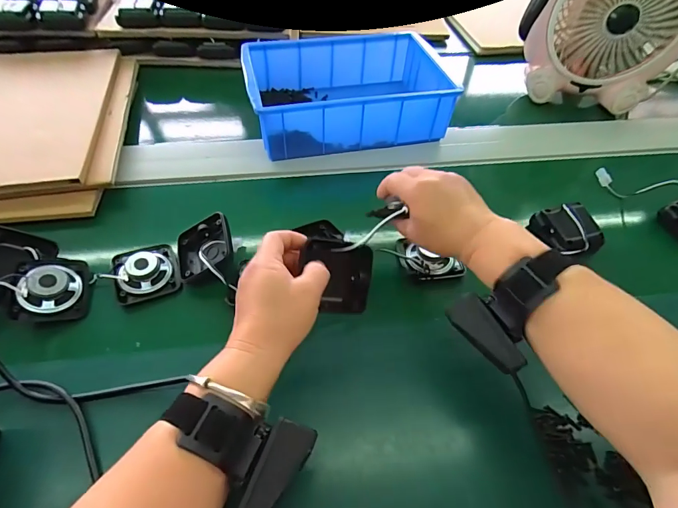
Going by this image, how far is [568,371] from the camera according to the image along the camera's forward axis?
284 millimetres

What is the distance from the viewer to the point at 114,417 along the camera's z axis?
34.1cm

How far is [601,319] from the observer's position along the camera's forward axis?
269mm

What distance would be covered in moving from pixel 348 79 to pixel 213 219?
1.293 ft

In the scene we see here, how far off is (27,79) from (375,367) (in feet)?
2.293

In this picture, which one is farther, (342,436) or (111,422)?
(342,436)

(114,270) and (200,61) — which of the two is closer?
(114,270)

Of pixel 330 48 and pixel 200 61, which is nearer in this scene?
pixel 330 48

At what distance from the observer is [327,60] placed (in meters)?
0.661

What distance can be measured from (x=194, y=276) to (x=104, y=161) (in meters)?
0.225

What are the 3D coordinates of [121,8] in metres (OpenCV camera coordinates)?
(-0.375, -0.423, 0.671)

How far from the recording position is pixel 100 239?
0.530 metres

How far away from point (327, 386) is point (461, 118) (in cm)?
61.3

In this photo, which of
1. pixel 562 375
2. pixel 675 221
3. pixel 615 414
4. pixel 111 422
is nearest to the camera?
pixel 615 414

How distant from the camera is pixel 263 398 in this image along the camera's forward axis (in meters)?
0.272

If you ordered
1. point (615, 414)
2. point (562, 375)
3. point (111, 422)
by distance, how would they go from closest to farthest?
point (615, 414), point (562, 375), point (111, 422)

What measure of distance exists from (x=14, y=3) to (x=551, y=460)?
0.999 meters

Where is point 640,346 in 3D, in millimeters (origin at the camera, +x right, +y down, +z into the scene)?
(192, 59, 248)

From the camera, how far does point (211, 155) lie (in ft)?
1.937

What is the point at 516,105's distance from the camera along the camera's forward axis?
729mm

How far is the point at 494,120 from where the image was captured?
763 mm

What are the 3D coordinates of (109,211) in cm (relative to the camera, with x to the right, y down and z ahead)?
(-31.6, -5.9, 53.5)

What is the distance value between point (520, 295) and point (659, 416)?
10.5 centimetres
